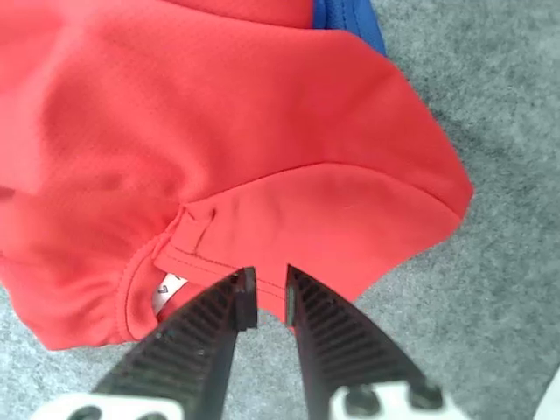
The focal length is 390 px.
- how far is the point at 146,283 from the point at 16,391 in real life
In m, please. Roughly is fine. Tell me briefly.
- approx 0.13 metres
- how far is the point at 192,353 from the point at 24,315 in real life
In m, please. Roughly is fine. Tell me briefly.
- approx 0.12 metres
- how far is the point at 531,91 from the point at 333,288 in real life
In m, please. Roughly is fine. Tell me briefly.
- approx 0.13 metres
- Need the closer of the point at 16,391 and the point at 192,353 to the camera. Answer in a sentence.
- That's the point at 192,353.
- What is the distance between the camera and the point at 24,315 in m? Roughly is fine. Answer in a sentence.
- It's about 0.16 metres away.
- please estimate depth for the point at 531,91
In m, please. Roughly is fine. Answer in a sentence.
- It's 0.18 metres away.
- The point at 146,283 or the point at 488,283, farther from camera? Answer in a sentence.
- The farther one is the point at 488,283.
